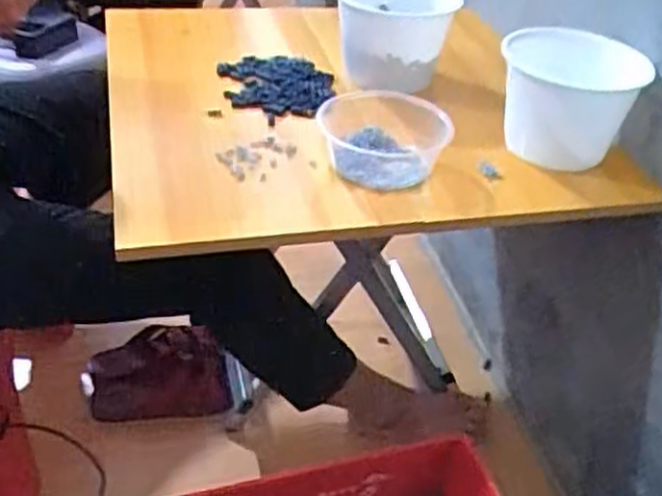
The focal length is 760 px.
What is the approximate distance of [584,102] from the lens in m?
0.805

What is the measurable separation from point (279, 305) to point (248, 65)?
1.117ft

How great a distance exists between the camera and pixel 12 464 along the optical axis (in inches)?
40.61

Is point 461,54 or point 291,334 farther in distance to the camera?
point 461,54

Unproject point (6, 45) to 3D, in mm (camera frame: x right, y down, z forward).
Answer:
(-642, -401, 1534)

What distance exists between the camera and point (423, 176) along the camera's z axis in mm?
845

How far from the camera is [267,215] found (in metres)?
0.887

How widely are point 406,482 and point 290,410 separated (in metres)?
0.269

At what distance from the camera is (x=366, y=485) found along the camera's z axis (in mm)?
921

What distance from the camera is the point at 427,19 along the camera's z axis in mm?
929

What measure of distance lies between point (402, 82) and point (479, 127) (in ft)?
0.442

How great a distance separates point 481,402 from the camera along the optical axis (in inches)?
48.59

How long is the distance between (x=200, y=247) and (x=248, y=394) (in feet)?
1.487

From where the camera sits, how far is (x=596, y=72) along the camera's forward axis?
2.872 feet

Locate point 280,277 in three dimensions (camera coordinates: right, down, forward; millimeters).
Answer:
(-69, 40, 1036)

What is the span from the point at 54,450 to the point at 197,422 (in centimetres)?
22.3

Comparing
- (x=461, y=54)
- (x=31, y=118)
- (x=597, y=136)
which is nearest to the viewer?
(x=597, y=136)

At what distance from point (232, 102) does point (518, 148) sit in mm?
385

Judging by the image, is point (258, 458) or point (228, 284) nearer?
point (228, 284)

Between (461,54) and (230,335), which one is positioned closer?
(230,335)

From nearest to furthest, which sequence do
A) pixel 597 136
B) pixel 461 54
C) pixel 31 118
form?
1. pixel 597 136
2. pixel 31 118
3. pixel 461 54

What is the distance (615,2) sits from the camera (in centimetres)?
122.0

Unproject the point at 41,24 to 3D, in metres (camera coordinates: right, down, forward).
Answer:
(-0.557, -0.432, 1.491)
